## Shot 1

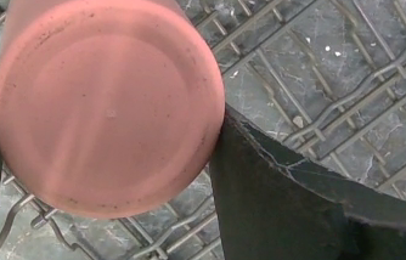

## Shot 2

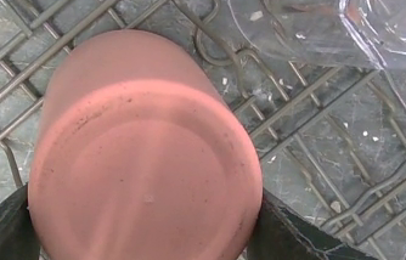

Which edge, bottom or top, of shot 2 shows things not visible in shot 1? Top
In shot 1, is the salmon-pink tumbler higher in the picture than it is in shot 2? Yes
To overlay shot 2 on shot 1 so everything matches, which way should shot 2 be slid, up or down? Up
